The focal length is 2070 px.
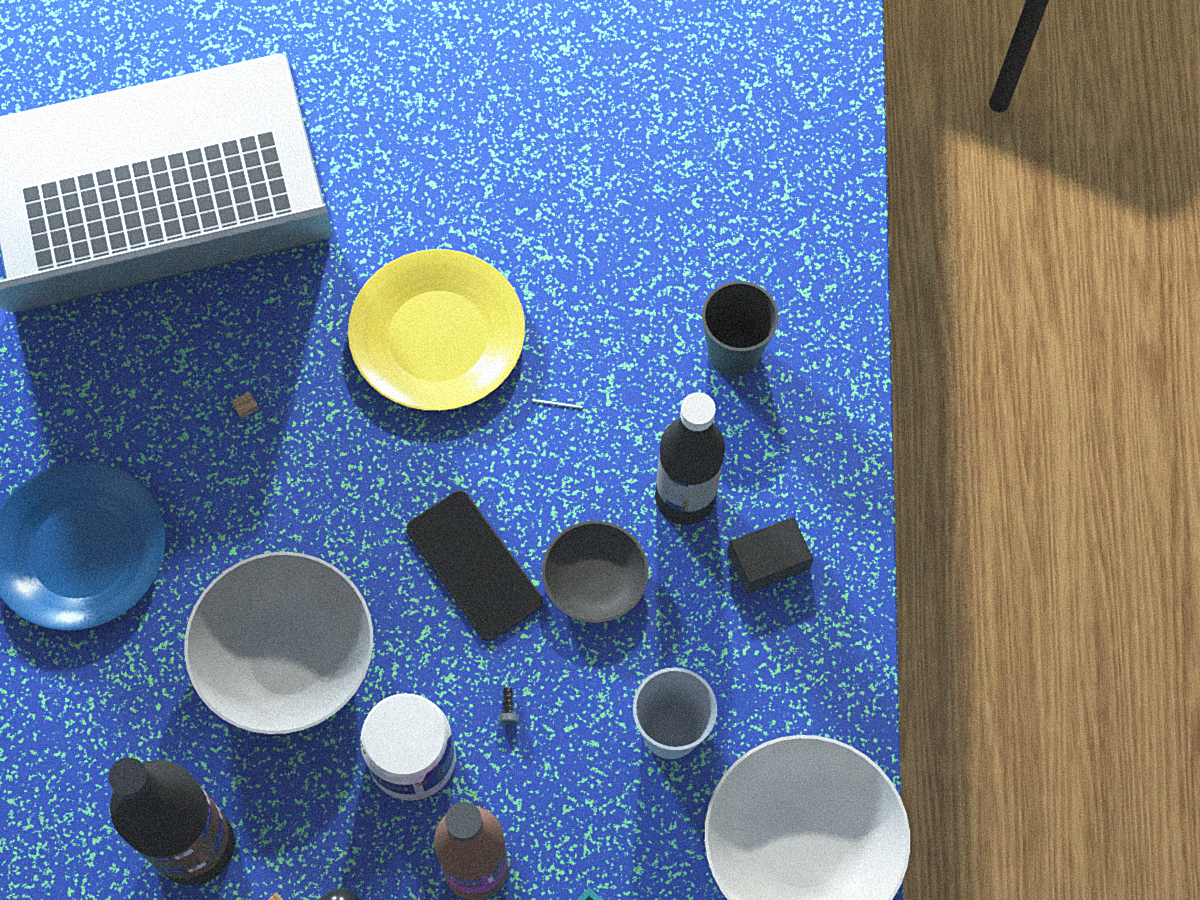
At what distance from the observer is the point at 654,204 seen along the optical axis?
7.075 feet

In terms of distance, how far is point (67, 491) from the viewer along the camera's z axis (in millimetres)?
2026

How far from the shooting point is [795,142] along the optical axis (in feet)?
7.167

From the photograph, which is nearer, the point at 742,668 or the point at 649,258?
the point at 742,668

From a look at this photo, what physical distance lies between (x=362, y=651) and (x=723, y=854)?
1.262ft

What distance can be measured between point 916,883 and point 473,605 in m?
0.821

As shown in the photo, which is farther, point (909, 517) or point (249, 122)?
point (909, 517)

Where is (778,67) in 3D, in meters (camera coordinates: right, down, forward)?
(0.191, -0.409, 2.217)

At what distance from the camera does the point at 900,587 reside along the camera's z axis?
8.696ft

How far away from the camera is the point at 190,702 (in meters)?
1.963

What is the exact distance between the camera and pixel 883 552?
2.023 metres

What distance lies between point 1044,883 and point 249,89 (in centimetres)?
132.8

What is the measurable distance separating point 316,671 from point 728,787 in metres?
0.406

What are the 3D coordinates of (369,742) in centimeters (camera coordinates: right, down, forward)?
(-20.6, 26.2, 185.2)

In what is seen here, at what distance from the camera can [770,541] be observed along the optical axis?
1989mm

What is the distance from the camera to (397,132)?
7.164 feet

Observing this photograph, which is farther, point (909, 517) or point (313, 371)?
point (909, 517)
